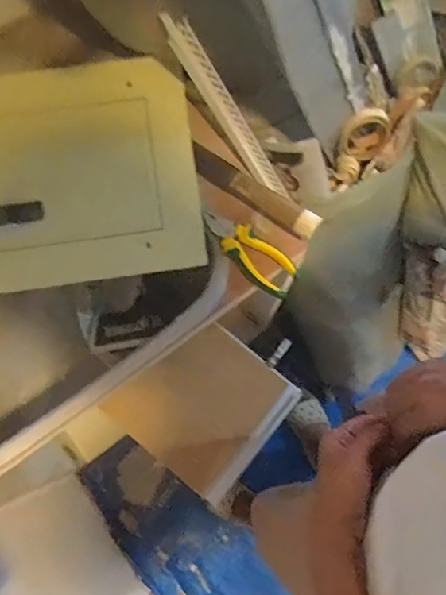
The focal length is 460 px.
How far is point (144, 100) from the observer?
63.0 centimetres

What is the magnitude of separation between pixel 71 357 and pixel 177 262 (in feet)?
1.00

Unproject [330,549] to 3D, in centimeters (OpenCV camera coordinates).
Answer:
(9.3, 21.9, 40.4)

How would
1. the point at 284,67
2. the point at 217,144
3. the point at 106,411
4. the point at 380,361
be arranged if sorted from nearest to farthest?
1. the point at 284,67
2. the point at 217,144
3. the point at 106,411
4. the point at 380,361

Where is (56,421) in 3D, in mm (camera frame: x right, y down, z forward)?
(-208, 154, 578)

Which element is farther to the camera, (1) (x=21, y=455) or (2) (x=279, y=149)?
(2) (x=279, y=149)

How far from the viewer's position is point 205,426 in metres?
1.08

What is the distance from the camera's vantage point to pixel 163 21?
1.781ft

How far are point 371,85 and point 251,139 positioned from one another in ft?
1.06

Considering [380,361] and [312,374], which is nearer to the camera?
[380,361]

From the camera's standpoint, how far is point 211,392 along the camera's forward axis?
1.09 meters

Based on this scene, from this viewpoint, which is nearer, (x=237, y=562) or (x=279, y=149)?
(x=279, y=149)

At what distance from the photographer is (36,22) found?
0.67m

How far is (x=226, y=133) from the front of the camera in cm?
67.2

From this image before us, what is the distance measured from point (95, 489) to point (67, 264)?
38.72 inches

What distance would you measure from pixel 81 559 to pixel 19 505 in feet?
0.67

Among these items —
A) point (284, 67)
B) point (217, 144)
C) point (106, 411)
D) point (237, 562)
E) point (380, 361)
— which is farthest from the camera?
point (237, 562)

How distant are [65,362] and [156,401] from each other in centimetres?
32.3

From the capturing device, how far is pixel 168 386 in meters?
1.07

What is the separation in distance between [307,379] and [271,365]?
31.4 centimetres

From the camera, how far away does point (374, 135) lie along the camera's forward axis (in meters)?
0.83

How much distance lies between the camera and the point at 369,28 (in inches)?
34.70

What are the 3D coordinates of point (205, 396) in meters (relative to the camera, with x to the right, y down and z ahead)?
(-0.041, 0.233, 1.088)
